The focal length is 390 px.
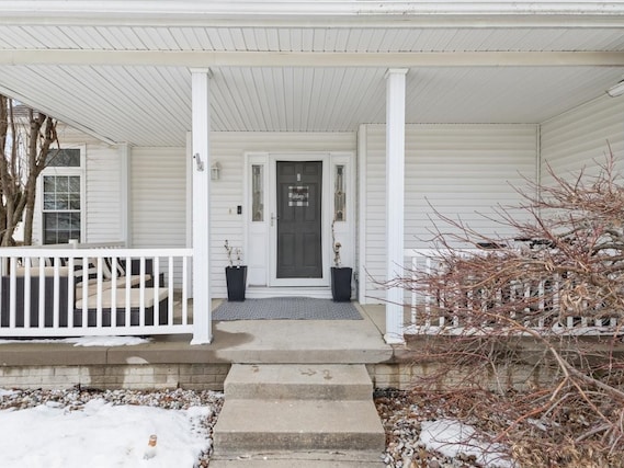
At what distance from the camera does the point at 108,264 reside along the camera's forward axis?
4789mm

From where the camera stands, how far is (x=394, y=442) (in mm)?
2619

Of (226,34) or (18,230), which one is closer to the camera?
(226,34)

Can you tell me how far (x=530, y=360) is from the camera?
132 inches

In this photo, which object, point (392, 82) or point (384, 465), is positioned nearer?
point (384, 465)

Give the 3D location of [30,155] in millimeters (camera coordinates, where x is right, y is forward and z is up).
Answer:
(-3946, 5360, 1106)

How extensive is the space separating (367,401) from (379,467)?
1.71 ft

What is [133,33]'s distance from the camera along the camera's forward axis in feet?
9.61

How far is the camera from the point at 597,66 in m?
3.41

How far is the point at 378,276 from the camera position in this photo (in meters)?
5.27

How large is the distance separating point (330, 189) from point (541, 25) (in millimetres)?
3122

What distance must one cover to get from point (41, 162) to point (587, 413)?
6.61 meters

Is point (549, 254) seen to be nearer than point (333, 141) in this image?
Yes

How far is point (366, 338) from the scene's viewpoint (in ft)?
11.7

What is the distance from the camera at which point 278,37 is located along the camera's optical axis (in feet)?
9.96

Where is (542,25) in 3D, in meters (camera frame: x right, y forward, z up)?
(1.69, 2.96, 1.53)

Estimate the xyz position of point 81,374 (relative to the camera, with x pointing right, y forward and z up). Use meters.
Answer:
(-1.92, 3.21, -1.17)

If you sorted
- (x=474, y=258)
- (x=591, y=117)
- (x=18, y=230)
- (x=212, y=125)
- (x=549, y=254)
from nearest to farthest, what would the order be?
(x=549, y=254) < (x=474, y=258) < (x=591, y=117) < (x=212, y=125) < (x=18, y=230)

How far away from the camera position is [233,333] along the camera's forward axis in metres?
3.69

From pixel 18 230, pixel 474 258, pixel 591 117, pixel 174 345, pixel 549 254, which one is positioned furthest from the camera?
pixel 18 230

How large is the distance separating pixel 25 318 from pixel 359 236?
3.79 metres

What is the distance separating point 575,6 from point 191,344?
3876 mm

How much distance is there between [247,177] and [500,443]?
4.30m
